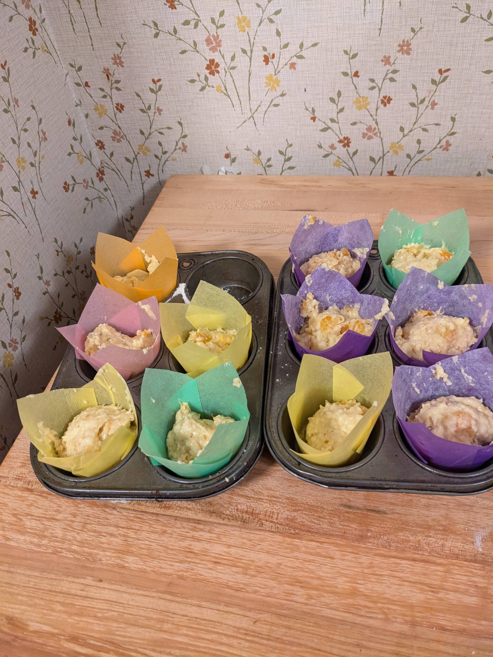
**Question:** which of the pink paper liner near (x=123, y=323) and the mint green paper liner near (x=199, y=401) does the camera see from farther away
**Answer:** The pink paper liner

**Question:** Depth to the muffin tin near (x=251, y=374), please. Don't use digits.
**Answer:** Fifty centimetres

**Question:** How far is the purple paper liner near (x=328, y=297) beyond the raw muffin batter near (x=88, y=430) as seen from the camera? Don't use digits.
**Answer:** Eight centimetres

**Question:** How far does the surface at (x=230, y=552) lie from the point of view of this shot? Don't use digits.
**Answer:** Forty-two centimetres

